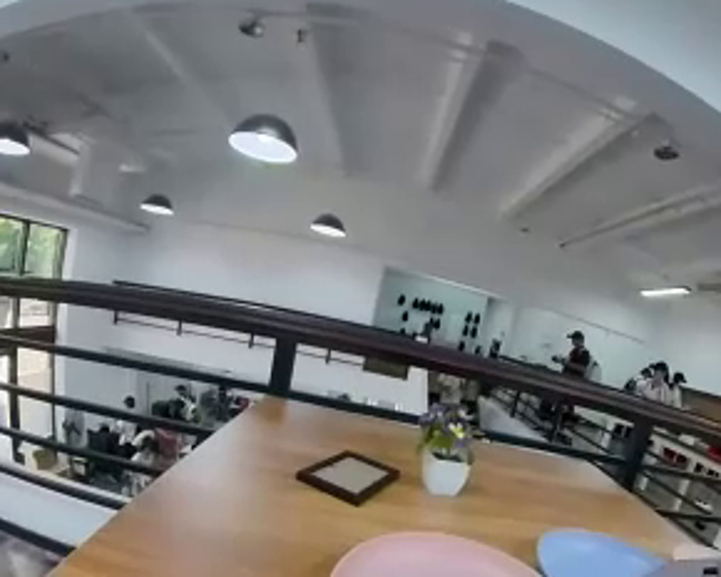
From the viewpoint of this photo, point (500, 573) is 11.9 inches away.
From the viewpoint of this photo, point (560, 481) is 28.0 inches away.
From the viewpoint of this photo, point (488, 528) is 17.5 inches away.
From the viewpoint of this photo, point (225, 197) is 237.4 inches away.
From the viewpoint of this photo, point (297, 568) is 12.1 inches away.
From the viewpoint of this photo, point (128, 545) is 11.4 inches away.
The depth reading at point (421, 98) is 162.5 inches.
